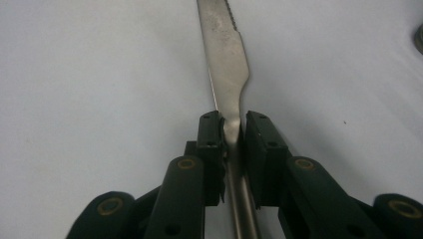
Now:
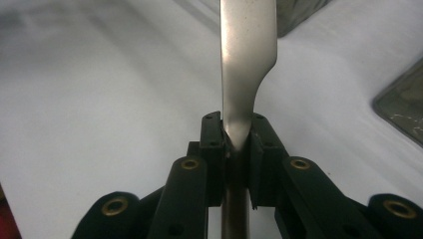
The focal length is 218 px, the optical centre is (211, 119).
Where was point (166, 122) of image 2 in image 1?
[140, 50]
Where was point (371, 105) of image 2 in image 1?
[412, 36]
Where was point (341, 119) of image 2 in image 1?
[371, 55]
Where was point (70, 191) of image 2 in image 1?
[16, 139]
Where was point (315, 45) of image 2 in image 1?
out of view
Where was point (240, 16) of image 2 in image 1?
moved
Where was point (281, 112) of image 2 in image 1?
[296, 41]
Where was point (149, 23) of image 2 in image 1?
out of view
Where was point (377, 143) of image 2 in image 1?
[410, 88]
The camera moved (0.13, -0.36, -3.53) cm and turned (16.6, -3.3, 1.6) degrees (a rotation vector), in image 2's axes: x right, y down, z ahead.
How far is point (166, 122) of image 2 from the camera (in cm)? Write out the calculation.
Match in image 1: (140, 50)
Lens distortion: small
Without the rotation = (140, 50) rotated by (-16.6, 3.3, -1.6) degrees = (156, 118)
Parallax in x = 156 - 166 = -10 px
Pixels from centre = 156 - 211 = -55 px
Depth = (focal length * move right - pixels from centre * move ahead) / parallax = (218 * 0.13 - (-55) * (-3.53)) / (-10) = (28.34 - 194.15) / (-10) = -165.81 / (-10) = 16.6 cm
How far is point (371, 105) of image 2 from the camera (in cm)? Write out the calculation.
Match in image 1: (412, 36)
Lens distortion: small
Without the rotation = (412, 36) rotated by (-16.6, 3.3, -1.6) degrees = (420, 95)
Parallax in x = 420 - 371 = 49 px
Pixels from centre = 420 - 211 = 209 px
Depth = (focal length * move right - pixels from centre * move ahead) / parallax = (218 * 0.13 - 209 * (-3.53)) / 49 = (28.34 - (-737.77)) / 49 = 766.11 / 49 = 15.6 cm
